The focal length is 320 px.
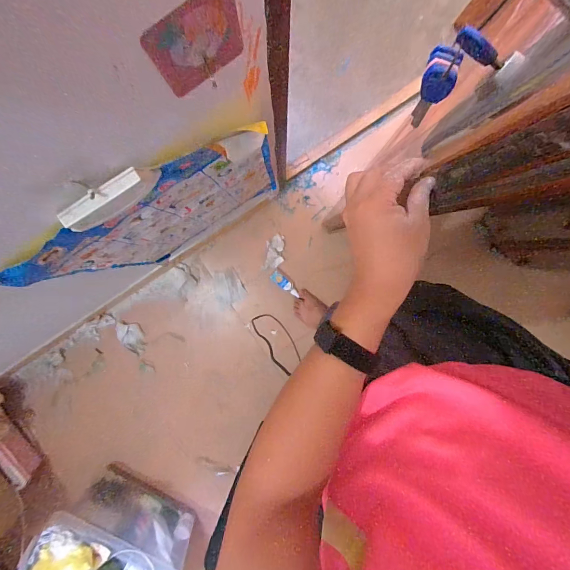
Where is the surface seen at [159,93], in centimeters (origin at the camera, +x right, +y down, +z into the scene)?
(-12.7, -19.4, 32.0)

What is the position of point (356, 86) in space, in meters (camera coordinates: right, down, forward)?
(0.279, -0.772, 1.230)

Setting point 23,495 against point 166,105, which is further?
point 23,495

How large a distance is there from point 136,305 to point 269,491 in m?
1.221

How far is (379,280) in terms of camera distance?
0.284 meters

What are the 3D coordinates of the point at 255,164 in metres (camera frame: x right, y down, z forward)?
(-0.054, -0.219, 0.575)

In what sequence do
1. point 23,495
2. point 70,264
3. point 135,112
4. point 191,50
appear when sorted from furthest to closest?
point 23,495, point 70,264, point 135,112, point 191,50

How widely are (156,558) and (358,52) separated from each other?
2.150 meters

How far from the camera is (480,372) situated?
32.0cm

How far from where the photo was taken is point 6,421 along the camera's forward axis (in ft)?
4.317

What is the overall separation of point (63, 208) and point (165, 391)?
130.5 centimetres

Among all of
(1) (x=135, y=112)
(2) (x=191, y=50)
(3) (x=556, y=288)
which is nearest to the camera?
(2) (x=191, y=50)

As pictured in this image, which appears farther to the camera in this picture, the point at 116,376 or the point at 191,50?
the point at 116,376

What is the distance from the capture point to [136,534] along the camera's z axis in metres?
1.318

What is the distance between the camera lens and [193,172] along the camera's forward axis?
0.447m

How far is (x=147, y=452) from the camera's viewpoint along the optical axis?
4.924ft

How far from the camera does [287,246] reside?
121.5 centimetres

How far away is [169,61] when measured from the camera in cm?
23.9

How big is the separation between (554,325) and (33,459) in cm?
227.2

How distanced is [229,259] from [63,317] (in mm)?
672

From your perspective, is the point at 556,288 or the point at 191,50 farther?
the point at 556,288

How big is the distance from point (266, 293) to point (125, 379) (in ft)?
2.588

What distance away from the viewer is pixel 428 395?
32.8 cm
